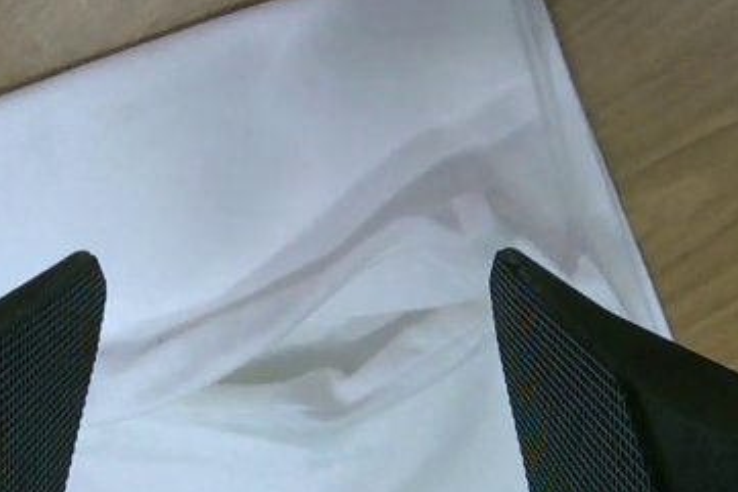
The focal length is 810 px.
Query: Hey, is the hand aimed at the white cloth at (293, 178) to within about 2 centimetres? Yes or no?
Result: No.
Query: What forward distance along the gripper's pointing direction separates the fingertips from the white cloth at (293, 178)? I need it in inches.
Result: Close to 2.3 inches.
